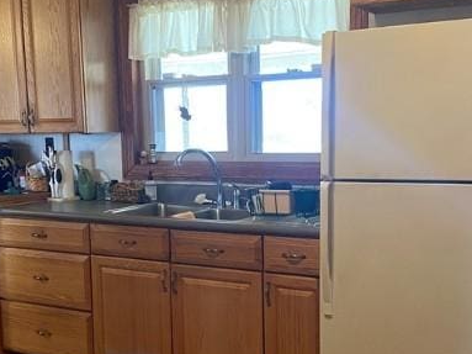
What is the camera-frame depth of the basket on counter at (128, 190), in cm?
385.0
